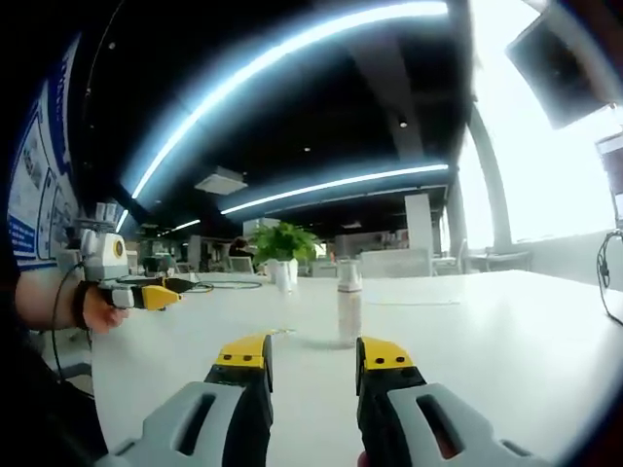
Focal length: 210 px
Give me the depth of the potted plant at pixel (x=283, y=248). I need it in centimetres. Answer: 95.0
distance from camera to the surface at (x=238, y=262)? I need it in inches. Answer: 130.5
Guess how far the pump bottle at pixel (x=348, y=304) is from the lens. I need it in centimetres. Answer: 25.9
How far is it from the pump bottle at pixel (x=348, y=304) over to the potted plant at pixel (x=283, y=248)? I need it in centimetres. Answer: 72.3
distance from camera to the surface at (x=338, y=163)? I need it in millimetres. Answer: 3657
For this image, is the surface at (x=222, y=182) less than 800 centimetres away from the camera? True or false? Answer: True
